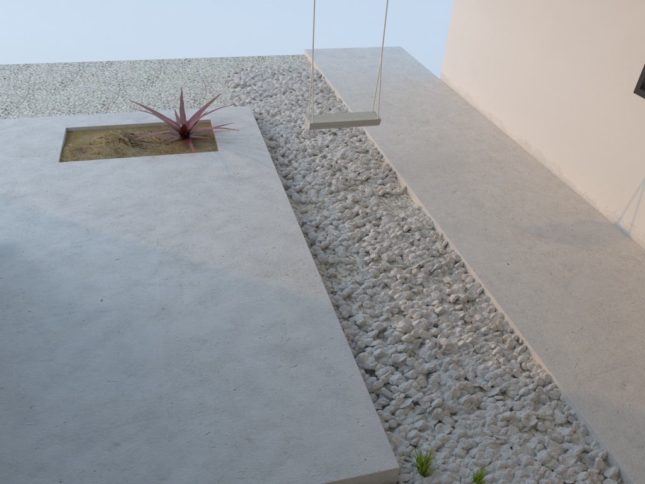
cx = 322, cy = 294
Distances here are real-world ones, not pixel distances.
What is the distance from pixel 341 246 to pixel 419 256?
0.43 meters

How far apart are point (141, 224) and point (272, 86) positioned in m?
2.50

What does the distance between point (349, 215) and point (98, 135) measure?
1.94 metres

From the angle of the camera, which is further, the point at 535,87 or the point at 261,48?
the point at 261,48

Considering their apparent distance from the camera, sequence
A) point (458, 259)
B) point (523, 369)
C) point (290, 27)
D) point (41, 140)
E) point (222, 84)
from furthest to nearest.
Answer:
point (290, 27)
point (222, 84)
point (41, 140)
point (458, 259)
point (523, 369)

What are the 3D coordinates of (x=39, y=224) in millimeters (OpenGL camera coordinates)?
(-1532, 382, -3009)

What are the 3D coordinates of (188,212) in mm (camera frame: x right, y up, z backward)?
(-765, 466, -3165)

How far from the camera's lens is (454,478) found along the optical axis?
2.01m

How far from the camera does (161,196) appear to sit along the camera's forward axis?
3.29 m

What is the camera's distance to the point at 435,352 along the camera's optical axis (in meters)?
2.46

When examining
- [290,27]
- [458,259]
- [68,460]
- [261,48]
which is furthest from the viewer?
[290,27]

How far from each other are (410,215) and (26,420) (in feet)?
7.78

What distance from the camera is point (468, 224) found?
3.32 m

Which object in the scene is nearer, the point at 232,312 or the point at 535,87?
the point at 232,312

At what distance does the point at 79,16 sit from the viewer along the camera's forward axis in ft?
29.4

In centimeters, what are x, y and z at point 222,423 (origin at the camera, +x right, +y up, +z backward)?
(-37, -48, -206)

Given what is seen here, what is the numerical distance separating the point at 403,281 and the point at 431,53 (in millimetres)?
6529

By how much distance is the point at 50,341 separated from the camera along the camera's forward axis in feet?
7.67

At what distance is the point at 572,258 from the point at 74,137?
3.36 m

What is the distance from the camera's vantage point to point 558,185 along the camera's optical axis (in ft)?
12.3

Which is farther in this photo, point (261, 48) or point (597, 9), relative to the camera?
point (261, 48)

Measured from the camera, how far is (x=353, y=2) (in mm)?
10560

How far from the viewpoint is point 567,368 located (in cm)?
243
